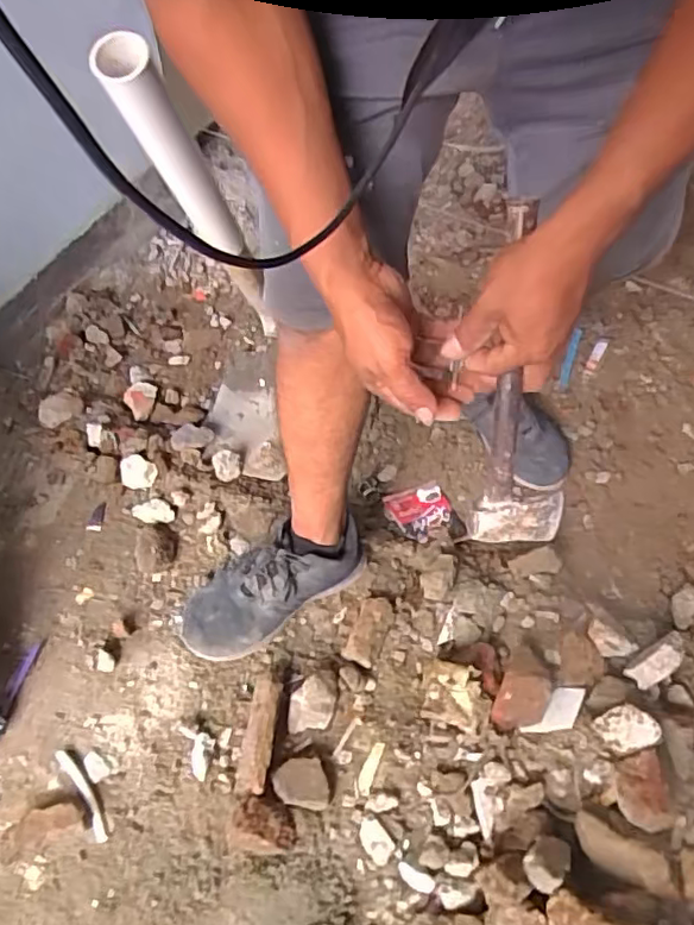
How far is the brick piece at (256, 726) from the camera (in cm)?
77.4
